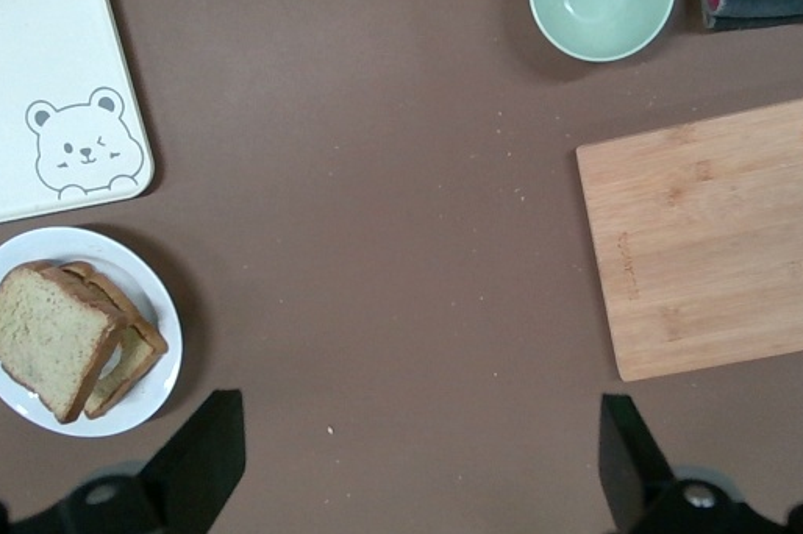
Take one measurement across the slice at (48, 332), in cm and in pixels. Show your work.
True size ≈ 11.7 cm
Endpoints: (20, 384), (78, 279)
Size in the image = √((78 - 20)² + (384 - 279)²) = 120 px
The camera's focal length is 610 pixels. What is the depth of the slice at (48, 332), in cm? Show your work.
Distance = focal length × true size / size in the image = 610 × 11.7 / 120 = 59.5 cm
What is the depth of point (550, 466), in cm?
63.0
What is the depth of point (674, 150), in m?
0.553
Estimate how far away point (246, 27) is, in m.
0.575
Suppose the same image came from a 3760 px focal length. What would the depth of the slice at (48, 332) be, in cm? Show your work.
Distance = focal length × true size / size in the image = 3760 × 11.7 / 120 = 366.6 cm
